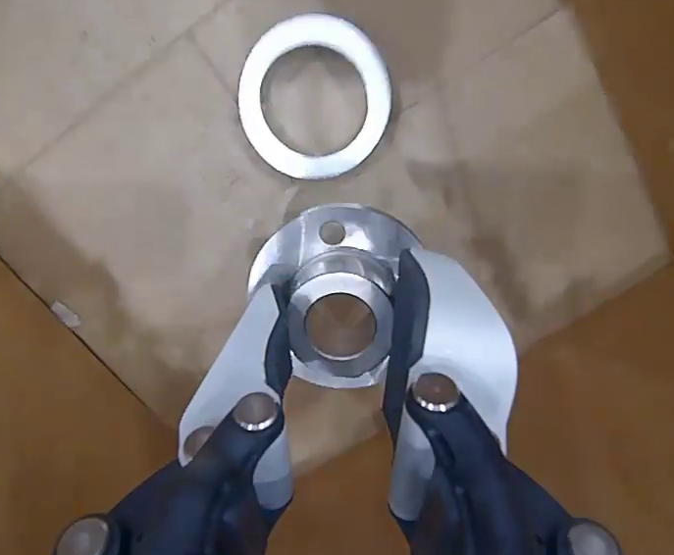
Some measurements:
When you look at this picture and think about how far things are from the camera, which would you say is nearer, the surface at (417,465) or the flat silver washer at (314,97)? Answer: the surface at (417,465)
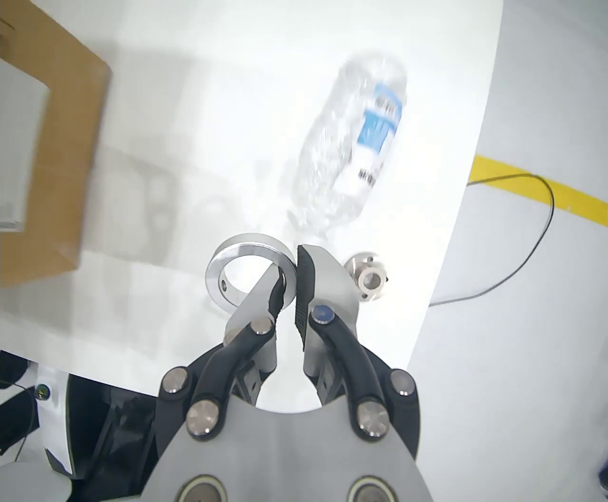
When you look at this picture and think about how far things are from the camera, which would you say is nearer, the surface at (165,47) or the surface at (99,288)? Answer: the surface at (165,47)
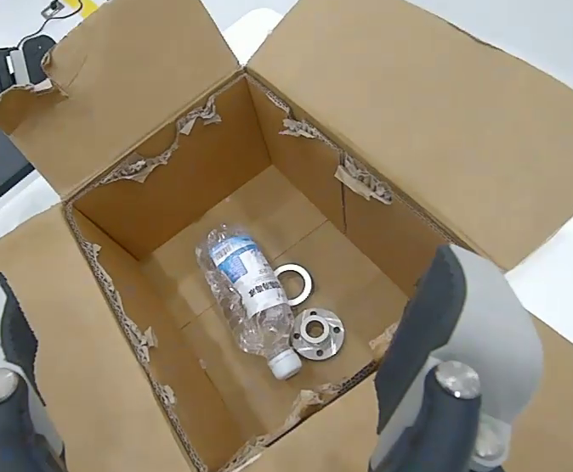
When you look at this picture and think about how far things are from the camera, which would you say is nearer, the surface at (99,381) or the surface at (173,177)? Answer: the surface at (99,381)
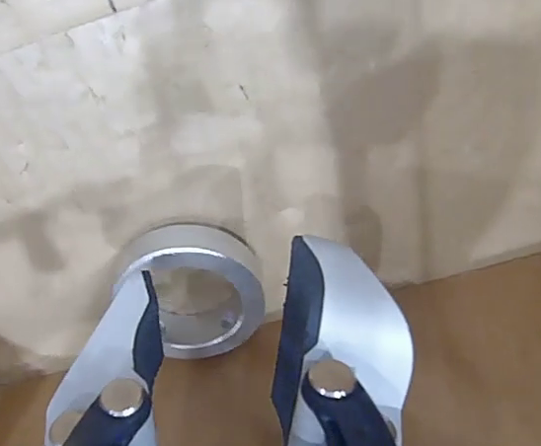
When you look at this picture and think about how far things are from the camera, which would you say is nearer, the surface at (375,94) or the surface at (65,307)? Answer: the surface at (375,94)
